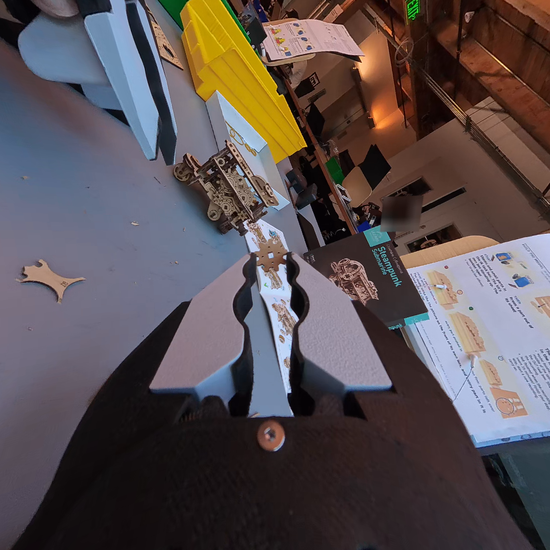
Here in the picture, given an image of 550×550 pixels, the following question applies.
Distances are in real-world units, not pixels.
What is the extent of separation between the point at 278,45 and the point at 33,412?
1.387 meters

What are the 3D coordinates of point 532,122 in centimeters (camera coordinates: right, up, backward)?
(364.7, 215.3, -326.2)

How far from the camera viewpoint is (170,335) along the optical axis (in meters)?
0.079

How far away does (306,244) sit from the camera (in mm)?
583

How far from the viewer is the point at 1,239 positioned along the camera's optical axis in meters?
0.130

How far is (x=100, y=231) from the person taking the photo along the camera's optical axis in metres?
0.177

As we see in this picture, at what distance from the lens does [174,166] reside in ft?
0.935

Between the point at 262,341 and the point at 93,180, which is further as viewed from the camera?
the point at 262,341

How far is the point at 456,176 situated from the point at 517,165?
0.781m

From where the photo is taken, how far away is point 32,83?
0.602 ft

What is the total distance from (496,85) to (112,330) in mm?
5772

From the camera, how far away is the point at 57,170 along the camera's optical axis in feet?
0.559

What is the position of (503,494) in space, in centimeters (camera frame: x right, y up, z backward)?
(283.9, -272.1, -286.4)

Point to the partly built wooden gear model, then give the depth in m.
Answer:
(229, 190), 0.264 m

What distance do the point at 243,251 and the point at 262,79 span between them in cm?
56.0

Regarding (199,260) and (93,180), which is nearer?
(93,180)

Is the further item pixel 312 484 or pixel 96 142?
pixel 96 142

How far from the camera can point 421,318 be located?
384 millimetres

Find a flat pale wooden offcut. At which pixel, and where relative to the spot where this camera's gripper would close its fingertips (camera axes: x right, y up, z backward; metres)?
[49, 278], offset (-0.133, -0.015, 0.016)

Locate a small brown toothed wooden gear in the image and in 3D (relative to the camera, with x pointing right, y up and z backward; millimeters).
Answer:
[270, 258], at (-3, 11, -153)

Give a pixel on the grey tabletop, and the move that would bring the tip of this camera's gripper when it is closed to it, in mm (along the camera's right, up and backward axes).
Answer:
(89,208), offset (-141, 38, -25)

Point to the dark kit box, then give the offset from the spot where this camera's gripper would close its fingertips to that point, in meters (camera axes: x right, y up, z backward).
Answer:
(366, 282), offset (0.173, -0.028, -0.280)
